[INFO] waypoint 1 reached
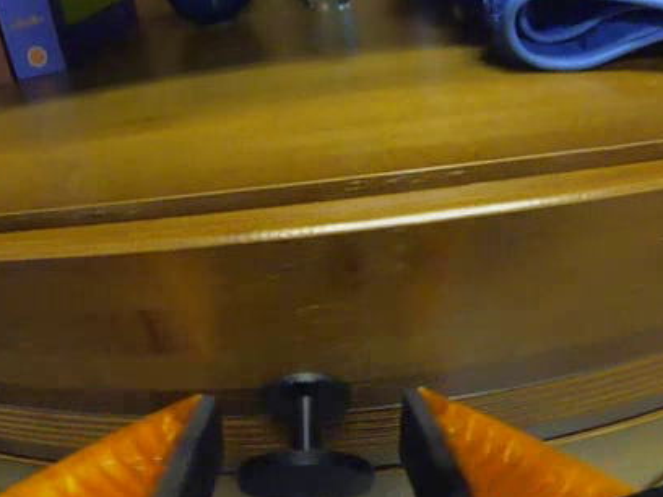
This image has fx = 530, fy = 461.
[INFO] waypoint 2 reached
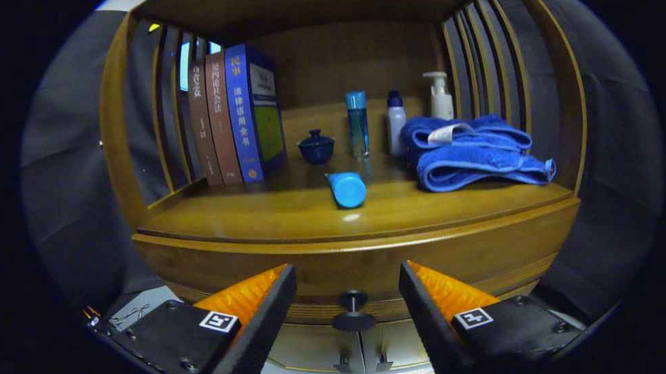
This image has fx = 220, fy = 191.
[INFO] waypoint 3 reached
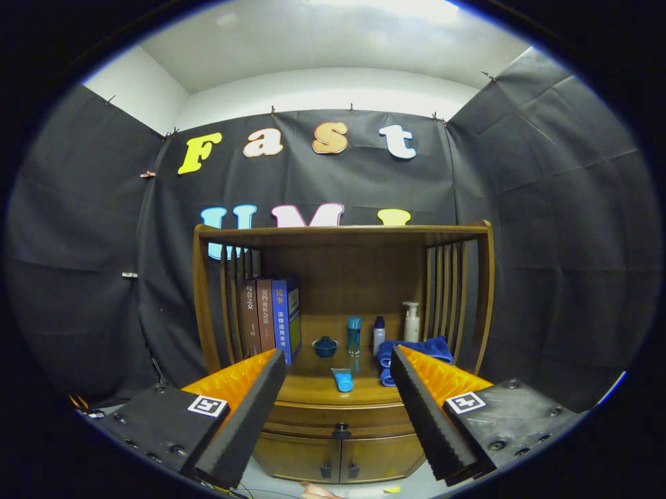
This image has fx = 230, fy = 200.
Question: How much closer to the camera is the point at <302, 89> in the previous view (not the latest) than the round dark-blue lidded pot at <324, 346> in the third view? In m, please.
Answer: 0.119m

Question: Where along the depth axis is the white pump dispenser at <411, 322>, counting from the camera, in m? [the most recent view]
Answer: around 0.605m

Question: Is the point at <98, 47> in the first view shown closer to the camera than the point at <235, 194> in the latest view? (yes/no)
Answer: yes

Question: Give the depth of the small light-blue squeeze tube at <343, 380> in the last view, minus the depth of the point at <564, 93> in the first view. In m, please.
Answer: 0.267m

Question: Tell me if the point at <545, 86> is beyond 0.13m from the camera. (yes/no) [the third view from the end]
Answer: yes

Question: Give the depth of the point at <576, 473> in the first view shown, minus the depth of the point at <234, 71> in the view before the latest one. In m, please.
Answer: -0.199m

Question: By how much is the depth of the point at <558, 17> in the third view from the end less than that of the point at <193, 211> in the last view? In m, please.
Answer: 0.931m

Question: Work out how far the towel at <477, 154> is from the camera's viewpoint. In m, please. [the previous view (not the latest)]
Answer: around 0.196m

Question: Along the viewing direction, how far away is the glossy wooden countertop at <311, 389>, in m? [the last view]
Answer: around 0.405m

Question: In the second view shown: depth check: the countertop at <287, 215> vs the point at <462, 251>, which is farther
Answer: the countertop at <287, 215>

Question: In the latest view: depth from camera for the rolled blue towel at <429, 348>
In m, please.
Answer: around 0.472m

